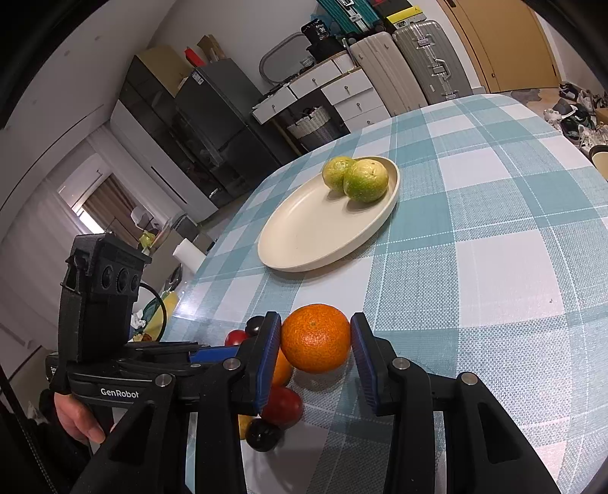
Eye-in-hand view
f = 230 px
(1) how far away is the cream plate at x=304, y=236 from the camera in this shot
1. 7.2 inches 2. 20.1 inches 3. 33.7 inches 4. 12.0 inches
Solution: 4
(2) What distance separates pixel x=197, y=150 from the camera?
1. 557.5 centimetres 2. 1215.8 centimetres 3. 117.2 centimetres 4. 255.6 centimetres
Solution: 4
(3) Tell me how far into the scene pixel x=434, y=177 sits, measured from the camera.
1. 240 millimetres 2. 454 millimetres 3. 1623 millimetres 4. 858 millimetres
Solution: 1
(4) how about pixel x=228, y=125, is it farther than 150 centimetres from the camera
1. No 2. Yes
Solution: 2
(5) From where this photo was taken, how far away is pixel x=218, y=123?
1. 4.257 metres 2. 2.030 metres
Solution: 2
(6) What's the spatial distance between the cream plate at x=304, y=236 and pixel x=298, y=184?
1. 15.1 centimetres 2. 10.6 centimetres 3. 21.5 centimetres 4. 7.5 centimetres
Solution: 3
